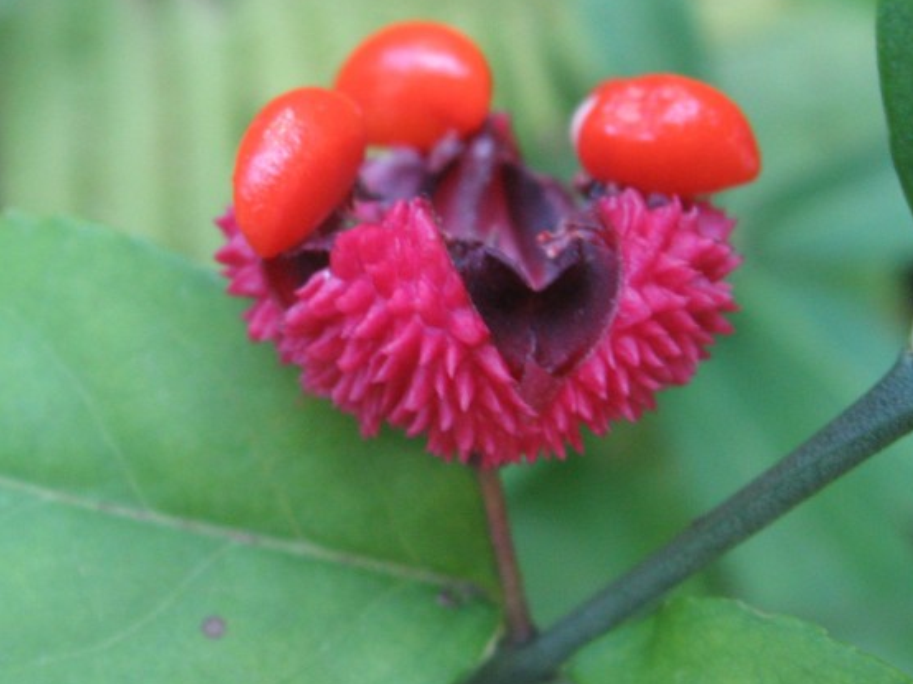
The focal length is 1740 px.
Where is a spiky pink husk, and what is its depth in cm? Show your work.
Pixel: (450, 351)
Endpoints: (252, 337), (722, 320)
Size in the image = sqrt((722 - 252)^2 + (337 - 320)^2) = 470 px
Actual size ≈ 1.7 cm
Distance = focal length * actual size / size in the image = 1740 * 1.7 / 470 = 6.3 cm
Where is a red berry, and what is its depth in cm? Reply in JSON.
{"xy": [664, 137], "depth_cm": 6.4}
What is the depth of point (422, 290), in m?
0.061
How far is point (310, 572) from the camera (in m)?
0.065
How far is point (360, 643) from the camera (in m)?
0.064
